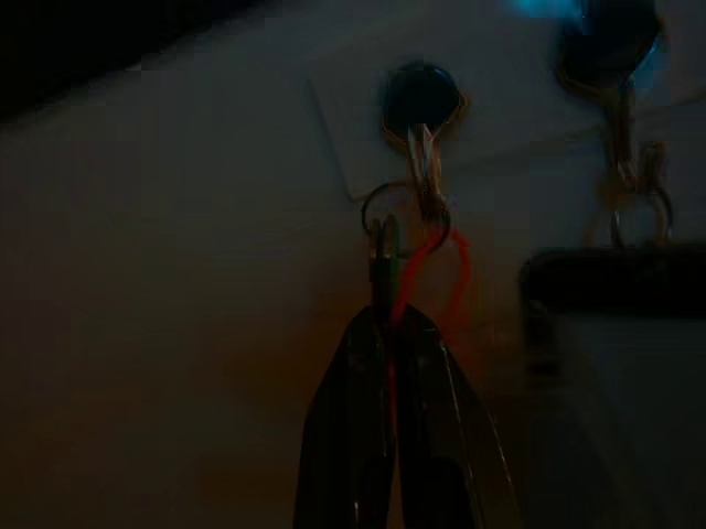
Prompt: Guess how far the surface at (311, 164) is from the lens.
1) 0.20 m
2) 0.13 m
Response: 2

Prompt: What's the camera's distance to the surface at (429, 184)?
1) 0.08 m
2) 0.12 m
Response: 2

Prompt: Tell me how far into the scene the surface at (324, 71) sits, measured from the camera.
1) 0.04 m
2) 0.07 m
3) 0.13 m
Response: 3

